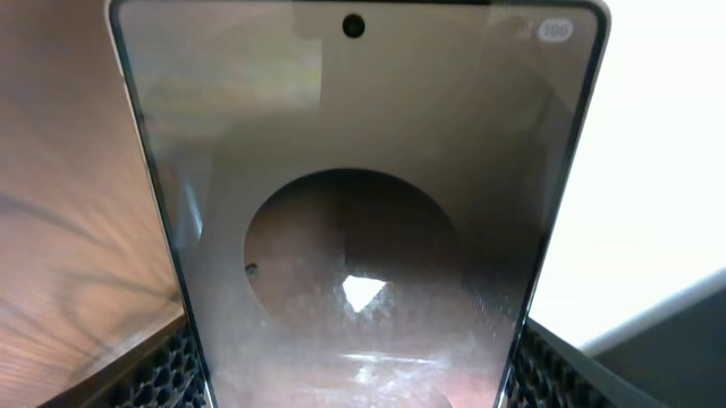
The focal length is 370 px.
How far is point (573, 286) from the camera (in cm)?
50.5
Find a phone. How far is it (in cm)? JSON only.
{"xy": [361, 125], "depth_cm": 6.9}
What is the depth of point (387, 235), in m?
0.078
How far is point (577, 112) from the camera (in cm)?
6.5
